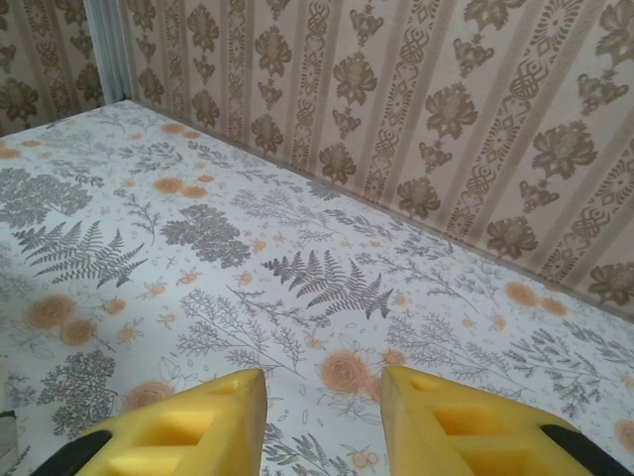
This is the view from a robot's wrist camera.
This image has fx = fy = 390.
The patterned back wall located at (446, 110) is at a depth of 50.3 centimeters.
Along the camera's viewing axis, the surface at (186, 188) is 55.6 centimeters out.
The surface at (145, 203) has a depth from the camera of 51.8 centimeters.
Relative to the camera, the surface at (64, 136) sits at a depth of 61.6 centimeters.
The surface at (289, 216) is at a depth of 54.2 centimeters.
